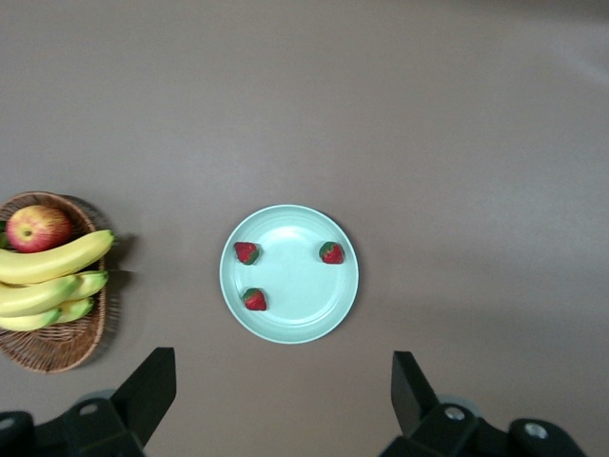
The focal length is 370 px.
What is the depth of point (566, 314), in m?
0.51
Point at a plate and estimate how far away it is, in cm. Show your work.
Location: (309, 292)
Edges: (220, 274), (358, 274)
Size in pixels = 358 - 220 = 138 px
True size: about 19.8 cm
Depth = focal length * true size / size in pixels = 370 * 19.8 / 138 = 53.1 cm
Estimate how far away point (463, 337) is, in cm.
52.4
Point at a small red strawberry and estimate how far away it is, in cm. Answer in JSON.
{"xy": [254, 302], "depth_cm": 52.6}
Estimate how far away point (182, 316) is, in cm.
57.0
